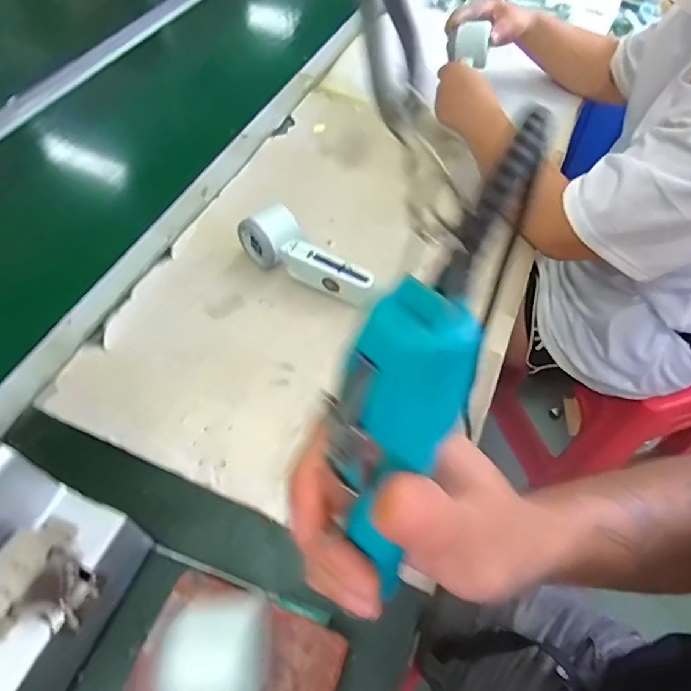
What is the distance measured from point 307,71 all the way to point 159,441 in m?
0.640

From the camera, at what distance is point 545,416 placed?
1295 millimetres

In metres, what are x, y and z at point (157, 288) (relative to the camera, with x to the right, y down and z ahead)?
(-0.209, -0.064, 0.541)

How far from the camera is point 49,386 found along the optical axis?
18.91 inches

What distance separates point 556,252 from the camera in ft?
1.919

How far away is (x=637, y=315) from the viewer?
2.228ft

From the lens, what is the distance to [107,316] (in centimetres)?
52.3

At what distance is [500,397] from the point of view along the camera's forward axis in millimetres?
1144

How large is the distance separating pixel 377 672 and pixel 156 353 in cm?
35.0

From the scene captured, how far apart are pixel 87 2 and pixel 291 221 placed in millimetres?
1260

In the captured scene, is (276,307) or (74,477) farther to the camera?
(276,307)

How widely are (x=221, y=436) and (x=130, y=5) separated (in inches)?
55.61

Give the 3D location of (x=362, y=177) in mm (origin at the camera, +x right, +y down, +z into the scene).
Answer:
(26, -255, 741)

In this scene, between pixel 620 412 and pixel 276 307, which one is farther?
pixel 620 412

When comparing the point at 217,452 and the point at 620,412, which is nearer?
the point at 217,452

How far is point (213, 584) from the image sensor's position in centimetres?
35.4

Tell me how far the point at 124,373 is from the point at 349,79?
2.031 feet

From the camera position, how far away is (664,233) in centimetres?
51.1

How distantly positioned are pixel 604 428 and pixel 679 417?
13.7cm

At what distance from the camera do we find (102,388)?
1.568 feet

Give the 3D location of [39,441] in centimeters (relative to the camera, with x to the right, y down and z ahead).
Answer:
(-28.1, 8.8, 44.7)

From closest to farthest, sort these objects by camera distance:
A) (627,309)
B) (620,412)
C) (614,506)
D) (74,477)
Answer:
(614,506) < (74,477) < (627,309) < (620,412)

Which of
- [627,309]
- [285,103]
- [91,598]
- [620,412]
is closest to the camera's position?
[91,598]
